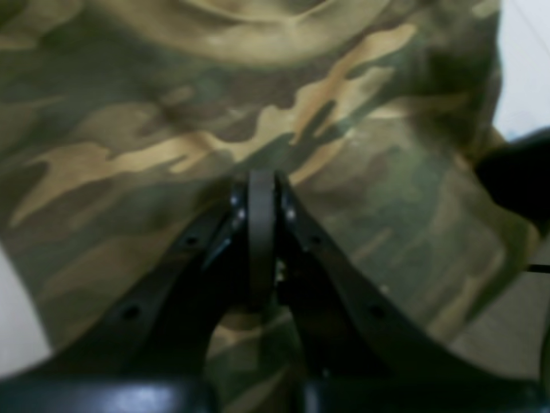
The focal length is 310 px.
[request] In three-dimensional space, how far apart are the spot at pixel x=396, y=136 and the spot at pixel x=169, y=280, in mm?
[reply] 139 millimeters
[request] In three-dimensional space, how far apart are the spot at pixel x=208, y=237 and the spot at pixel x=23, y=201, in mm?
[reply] 81 millimeters
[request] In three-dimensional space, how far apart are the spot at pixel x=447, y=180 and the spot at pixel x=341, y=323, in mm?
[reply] 136 millimeters
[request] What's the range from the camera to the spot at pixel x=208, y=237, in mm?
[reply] 87 millimeters
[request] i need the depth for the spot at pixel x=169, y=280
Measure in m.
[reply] 0.071 meters
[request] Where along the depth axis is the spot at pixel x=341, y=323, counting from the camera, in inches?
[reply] 2.6 inches
